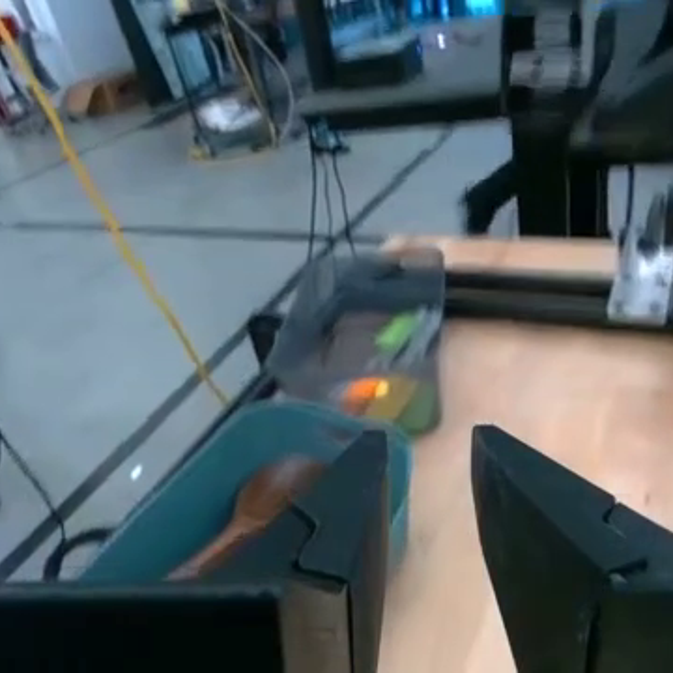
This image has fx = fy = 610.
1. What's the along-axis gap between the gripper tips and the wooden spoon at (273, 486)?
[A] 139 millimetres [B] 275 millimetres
B
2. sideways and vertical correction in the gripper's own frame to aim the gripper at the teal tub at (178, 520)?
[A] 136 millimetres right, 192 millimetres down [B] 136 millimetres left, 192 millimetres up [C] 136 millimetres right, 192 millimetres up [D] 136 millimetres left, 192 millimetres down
D
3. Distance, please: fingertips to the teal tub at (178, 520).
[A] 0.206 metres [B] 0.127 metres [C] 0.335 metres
C
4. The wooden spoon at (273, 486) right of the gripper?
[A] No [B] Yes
A
